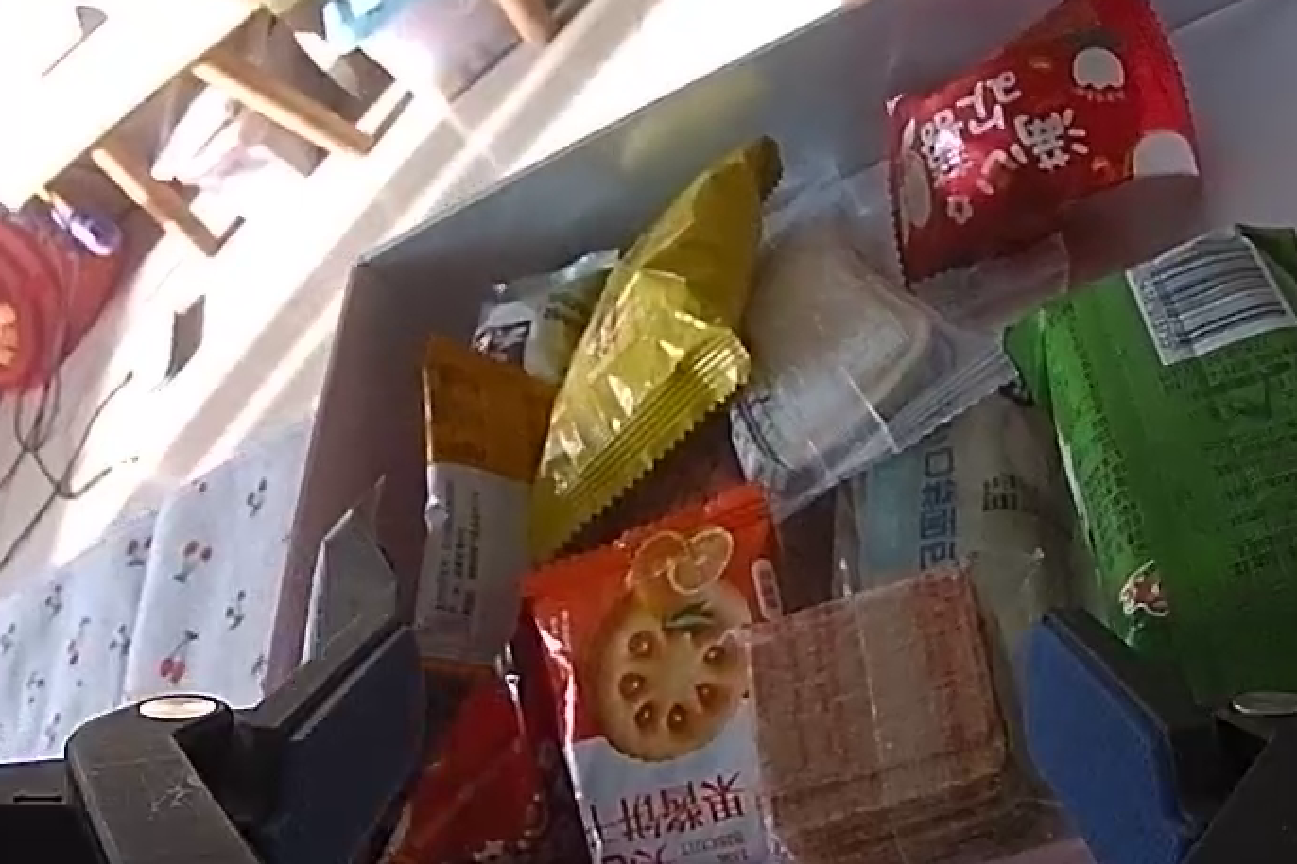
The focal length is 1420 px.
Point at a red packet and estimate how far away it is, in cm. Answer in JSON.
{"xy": [1031, 123], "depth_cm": 27.5}
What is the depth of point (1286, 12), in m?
0.29
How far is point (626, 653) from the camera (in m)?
0.23
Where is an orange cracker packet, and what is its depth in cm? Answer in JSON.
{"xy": [675, 700], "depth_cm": 22.2}
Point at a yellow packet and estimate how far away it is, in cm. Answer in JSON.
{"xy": [655, 348], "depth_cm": 26.0}
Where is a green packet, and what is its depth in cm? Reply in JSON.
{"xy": [1250, 469], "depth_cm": 17.3}
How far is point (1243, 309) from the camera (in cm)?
20.0
